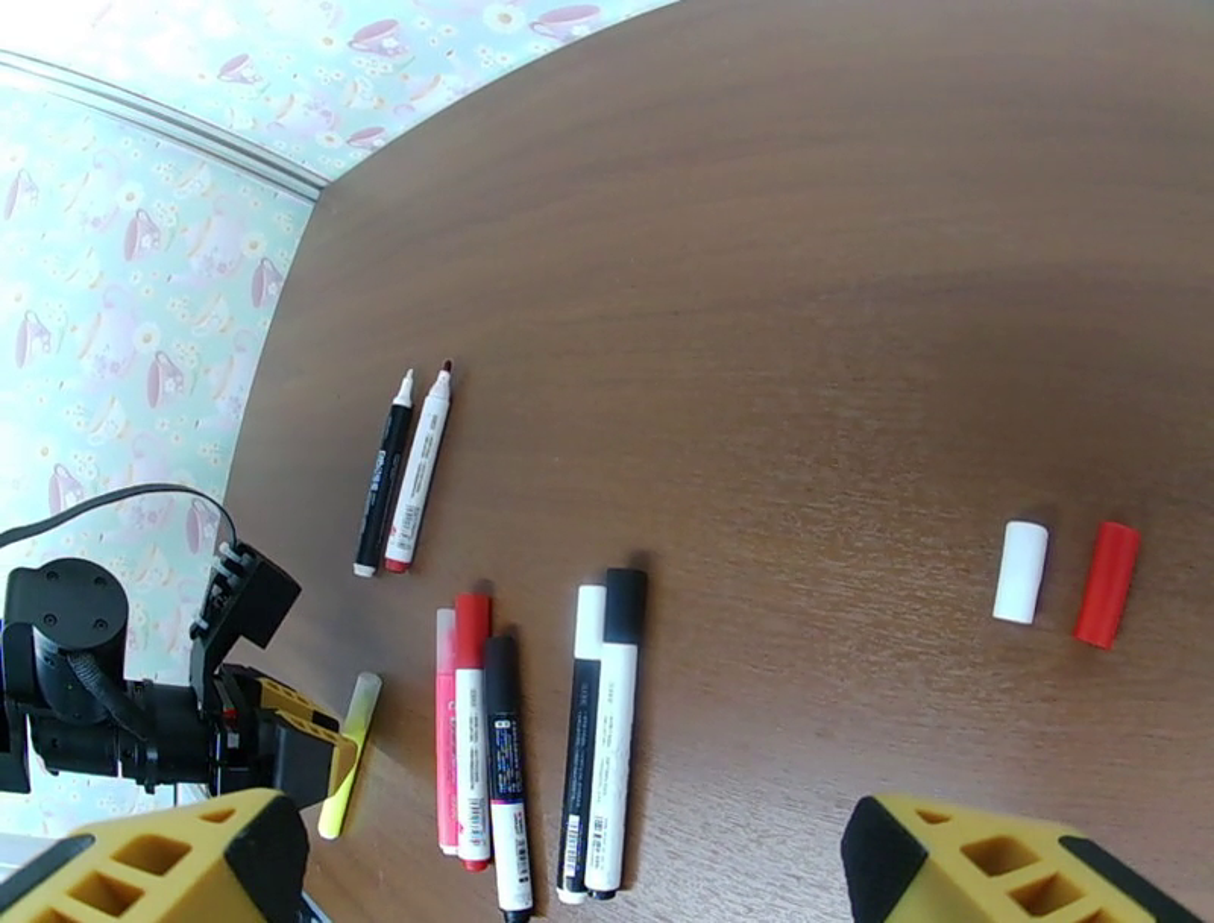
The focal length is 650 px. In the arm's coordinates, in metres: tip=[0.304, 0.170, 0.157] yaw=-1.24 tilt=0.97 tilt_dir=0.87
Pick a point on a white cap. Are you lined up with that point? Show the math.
White cap: at (1023, 574)
Spot straight below the gripper: (851, 744)
Gap right in the picture ≈ 0.068 m
Gap up in the picture ≈ 0.047 m
Picture right, in the arm's axes = (cos(yaw), sin(yaw)) = (cos(-1.24), sin(-1.24)) = (0.325, -0.946)
Picture up, in the arm's axes = (-sin(yaw), cos(yaw)) = (0.946, 0.325)
Move = gap right · picture right + gap up · picture up = 0.068 · (0.325, -0.946) + 0.047 · (0.946, 0.325) = (0.067, -0.049) m
Target = tip + move = (0.304, 0.170) + (0.067, -0.049) = (0.371, 0.121) m
Distance to move = √(0.067² + (-0.049)²) = 0.083 m
Lined up (within 0.02 m)? 0.083 ≥ 0.02, so no
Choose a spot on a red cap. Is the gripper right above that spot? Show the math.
Red cap: at (1108, 586)
Spot straight below the gripper: (851, 744)
Gap right in the picture ≈ 0.098 m
Gap up in the picture ≈ 0.038 m
Picture right, in the arm's axes = (cos(yaw), sin(yaw)) = (cos(-1.24), sin(-1.24)) = (0.325, -0.946)
Picture up, in the arm's axes = (-sin(yaw), cos(yaw)) = (0.946, 0.325)
Move = gap right · picture right + gap up · picture up = 0.098 · (0.325, -0.946) + 0.038 · (0.946, 0.325) = (0.068, -0.080) m
Target = tip + move = (0.304, 0.170) + (0.068, -0.080) = (0.372, 0.090) m
Distance to move = √(0.068² + (-0.080)²) = 0.105 m
Lined up (within 0.02 m)? 0.105 ≥ 0.02, so no
